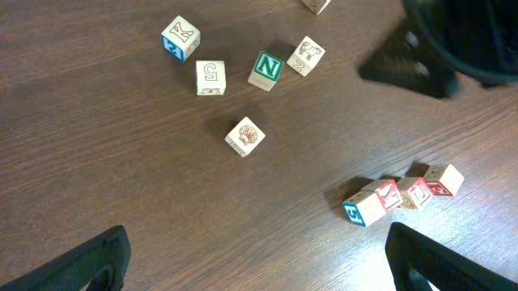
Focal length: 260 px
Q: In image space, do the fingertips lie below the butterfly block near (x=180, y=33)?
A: yes
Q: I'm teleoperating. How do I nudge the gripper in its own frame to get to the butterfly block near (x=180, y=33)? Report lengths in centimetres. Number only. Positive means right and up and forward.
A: [-8.5, +5.7, +23.6]
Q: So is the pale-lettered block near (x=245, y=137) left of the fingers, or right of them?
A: left
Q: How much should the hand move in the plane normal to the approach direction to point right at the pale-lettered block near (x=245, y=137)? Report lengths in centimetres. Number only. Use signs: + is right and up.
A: [-1.5, -4.3]
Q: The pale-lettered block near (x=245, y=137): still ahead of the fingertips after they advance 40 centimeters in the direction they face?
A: no
